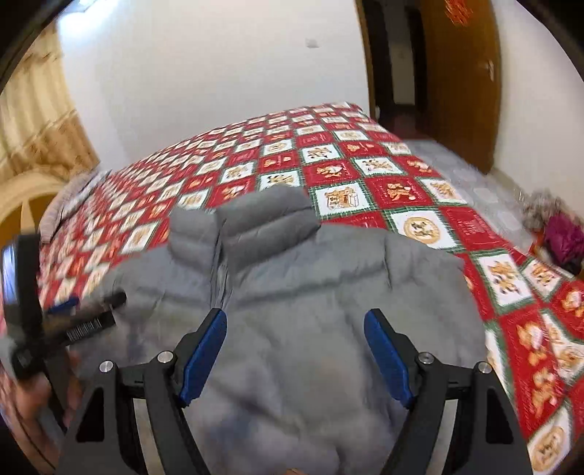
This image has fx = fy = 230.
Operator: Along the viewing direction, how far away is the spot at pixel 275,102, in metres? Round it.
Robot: Approx. 1.55 m
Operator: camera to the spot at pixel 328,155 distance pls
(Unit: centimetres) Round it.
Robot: Approx. 44 cm
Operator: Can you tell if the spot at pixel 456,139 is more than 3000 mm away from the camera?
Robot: No
